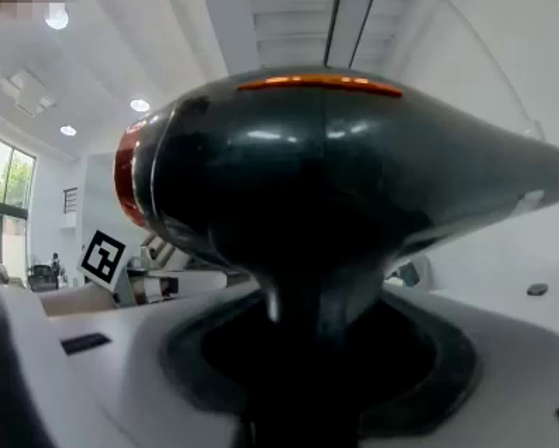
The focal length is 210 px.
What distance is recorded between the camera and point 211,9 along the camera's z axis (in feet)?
2.605

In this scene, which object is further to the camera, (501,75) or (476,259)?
(476,259)

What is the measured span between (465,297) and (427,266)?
1.299ft

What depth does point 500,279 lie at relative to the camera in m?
0.802

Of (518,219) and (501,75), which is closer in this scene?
(501,75)

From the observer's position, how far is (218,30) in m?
0.944

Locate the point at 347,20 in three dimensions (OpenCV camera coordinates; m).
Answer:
(0.320, -1.089, 0.778)

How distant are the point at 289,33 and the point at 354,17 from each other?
61.9 cm

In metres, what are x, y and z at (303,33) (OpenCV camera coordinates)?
(0.115, -1.401, 1.182)

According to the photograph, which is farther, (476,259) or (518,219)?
(476,259)

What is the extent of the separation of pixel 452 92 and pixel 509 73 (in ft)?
1.304

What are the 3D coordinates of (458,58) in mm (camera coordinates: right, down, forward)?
(965, -881, 673)

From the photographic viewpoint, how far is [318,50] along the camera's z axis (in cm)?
135.7

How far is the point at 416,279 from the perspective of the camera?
5.333 ft

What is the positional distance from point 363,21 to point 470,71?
2.200ft

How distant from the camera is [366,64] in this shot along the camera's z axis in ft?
4.953

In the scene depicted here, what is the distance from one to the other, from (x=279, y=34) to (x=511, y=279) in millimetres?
2184

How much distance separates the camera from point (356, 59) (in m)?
1.464

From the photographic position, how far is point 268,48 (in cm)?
132.9

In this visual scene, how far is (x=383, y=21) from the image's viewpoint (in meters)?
1.023

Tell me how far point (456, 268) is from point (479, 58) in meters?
1.328
